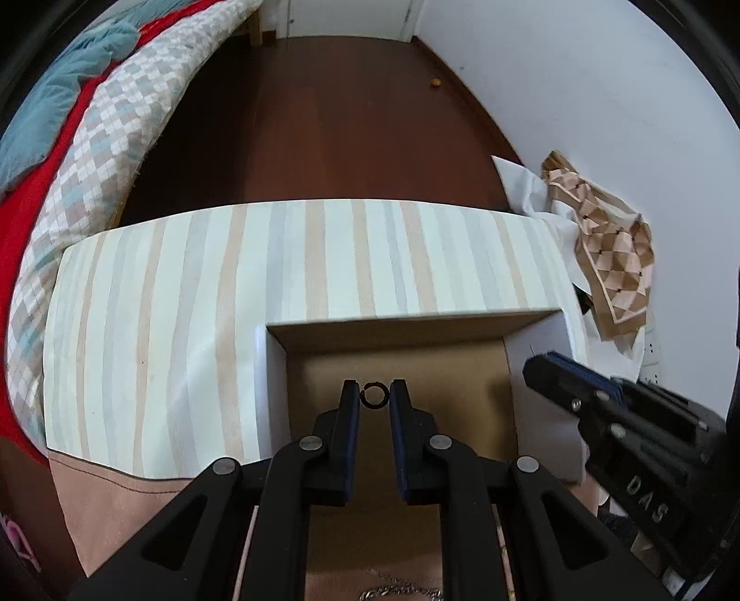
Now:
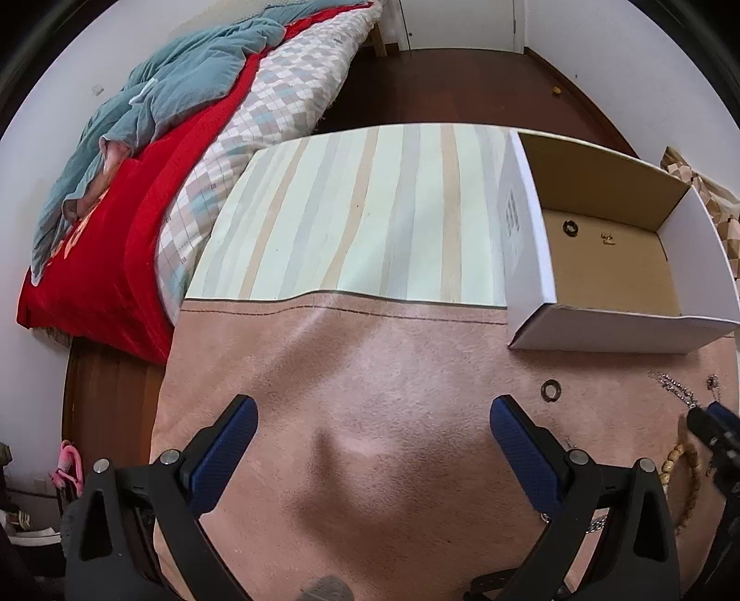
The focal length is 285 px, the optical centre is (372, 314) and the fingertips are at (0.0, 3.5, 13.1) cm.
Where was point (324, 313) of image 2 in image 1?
[144, 496]
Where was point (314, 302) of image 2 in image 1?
[133, 486]
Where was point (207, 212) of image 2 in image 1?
[34, 352]
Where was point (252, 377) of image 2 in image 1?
[121, 535]
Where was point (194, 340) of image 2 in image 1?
[70, 490]
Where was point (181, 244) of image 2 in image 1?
[25, 393]
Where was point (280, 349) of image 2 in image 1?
[128, 518]
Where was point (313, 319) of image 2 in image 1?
[139, 498]
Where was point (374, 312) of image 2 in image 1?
[180, 490]
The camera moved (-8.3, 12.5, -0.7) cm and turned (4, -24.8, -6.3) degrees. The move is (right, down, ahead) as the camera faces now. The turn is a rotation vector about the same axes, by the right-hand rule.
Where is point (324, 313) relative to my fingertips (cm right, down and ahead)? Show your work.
Match in image 1: (144, 496)
Lens distortion: too large to triangulate
Depth by eye: about 18.3 cm
Right of the camera = (x - centre x) * depth / focal length = (324 - 372) * 18.3 / 285 = -3.1 cm
Down from the camera = (y - centre y) * depth / focal length = (313 - 314) * 18.3 / 285 = -0.1 cm
From the fingertips = (right, down, depth) - fingertips = (-3.1, -0.1, 18.3) - (0.0, 3.5, 13.1) = (-3.1, -3.6, 5.2) cm
Between the fingers? no
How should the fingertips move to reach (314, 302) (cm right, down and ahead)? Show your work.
Match in image 1: (133, 486)
Lens distortion: too large to triangulate
Depth by eye: about 18.7 cm
Right of the camera = (x - centre x) * depth / focal length = (314 - 372) * 18.7 / 285 = -3.8 cm
Down from the camera = (y - centre y) * depth / focal length = (302 - 314) * 18.7 / 285 = -0.8 cm
From the fingertips = (right, down, depth) - fingertips = (-3.8, -0.8, 18.7) - (0.0, 3.5, 13.1) = (-3.8, -4.3, 5.6) cm
Between the fingers? no
